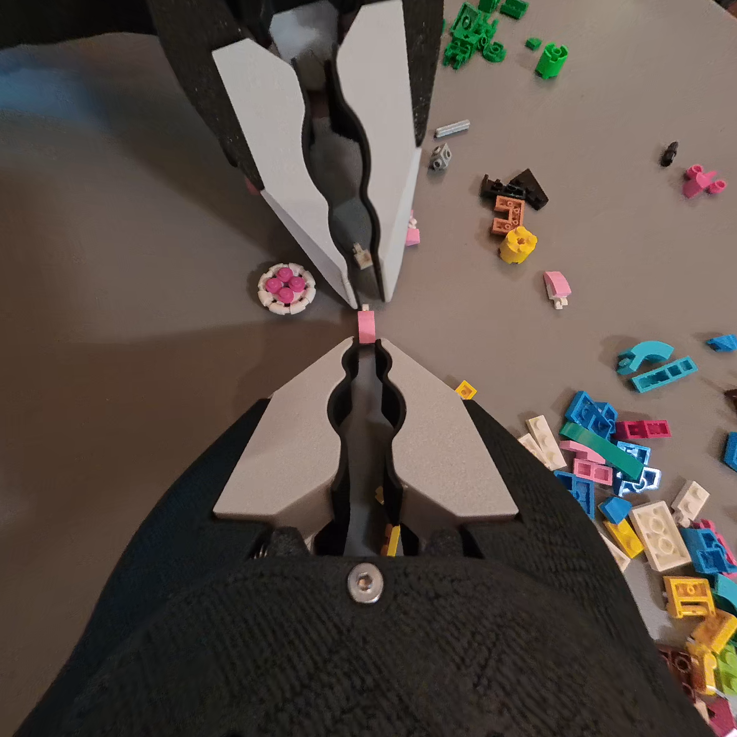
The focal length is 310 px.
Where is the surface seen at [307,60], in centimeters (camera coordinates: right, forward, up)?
(-2.5, 12.7, 12.6)

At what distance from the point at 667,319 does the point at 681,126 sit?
0.482 feet

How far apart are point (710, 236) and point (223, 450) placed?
276 millimetres

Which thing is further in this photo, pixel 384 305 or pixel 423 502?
pixel 384 305

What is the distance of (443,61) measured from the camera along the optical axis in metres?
0.21

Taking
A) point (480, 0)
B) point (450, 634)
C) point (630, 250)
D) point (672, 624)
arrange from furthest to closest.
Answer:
1. point (480, 0)
2. point (630, 250)
3. point (672, 624)
4. point (450, 634)

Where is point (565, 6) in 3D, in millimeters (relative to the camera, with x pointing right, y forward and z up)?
(148, 233, 272)

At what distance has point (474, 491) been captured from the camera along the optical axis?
69 millimetres

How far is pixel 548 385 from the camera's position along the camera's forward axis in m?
0.15

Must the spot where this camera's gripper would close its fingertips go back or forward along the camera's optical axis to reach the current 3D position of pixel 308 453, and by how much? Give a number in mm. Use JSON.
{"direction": "back", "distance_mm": 75}

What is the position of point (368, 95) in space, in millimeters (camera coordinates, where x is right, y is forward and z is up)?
(0, 110, 97)

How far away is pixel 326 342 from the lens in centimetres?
15.6

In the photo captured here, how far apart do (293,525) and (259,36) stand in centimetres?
15.3

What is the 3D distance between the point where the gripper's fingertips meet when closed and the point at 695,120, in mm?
270

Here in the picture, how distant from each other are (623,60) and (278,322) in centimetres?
30.5

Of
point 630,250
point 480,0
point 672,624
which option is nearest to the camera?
point 672,624

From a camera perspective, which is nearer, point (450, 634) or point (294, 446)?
point (450, 634)

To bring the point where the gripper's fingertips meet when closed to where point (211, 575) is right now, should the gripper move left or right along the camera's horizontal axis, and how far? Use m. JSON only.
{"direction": "left", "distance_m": 0.027}

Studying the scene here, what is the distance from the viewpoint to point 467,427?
0.280 ft

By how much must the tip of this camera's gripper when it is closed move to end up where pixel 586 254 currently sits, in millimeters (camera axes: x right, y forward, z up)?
(124, 22, 51)

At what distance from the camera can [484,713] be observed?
0.125 feet

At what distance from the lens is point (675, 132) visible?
0.663 feet

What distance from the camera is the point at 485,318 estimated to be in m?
0.16

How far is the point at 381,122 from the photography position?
0.11 metres

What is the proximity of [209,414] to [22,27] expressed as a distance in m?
0.24

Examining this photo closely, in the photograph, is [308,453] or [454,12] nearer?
[308,453]

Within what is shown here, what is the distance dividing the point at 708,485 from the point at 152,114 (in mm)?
362
